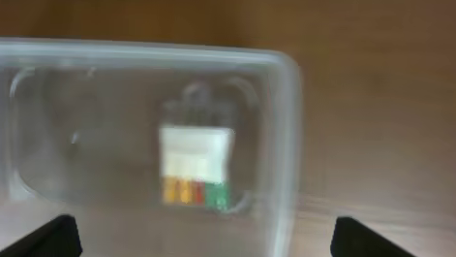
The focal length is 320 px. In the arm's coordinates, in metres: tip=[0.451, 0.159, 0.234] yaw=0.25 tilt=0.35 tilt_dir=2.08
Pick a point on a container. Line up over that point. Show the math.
Container: at (36, 115)
Going straight down, the gripper lands at: (224, 127)
Gap right in the image: about -0.215 m
Gap up in the image: about 0.007 m
Image right, in the arm's axes = (cos(yaw), sin(yaw)) = (cos(0.25), sin(0.25)) = (0.969, 0.247)
Image up, in the arm's axes = (-sin(yaw), cos(yaw)) = (-0.247, 0.969)
Move = gap right * image right + gap up * image up = -0.215 * (0.969, 0.247) + 0.007 * (-0.247, 0.969) = (-0.210, -0.046) m
Goal = tip + move = (0.451, 0.159) + (-0.210, -0.046) = (0.241, 0.113) m
Length of the move = sqrt((-0.210)^2 + (-0.046)^2) = 0.215 m
Lined up before moving (within 0.02 m)? 0.215 >= 0.02, so no
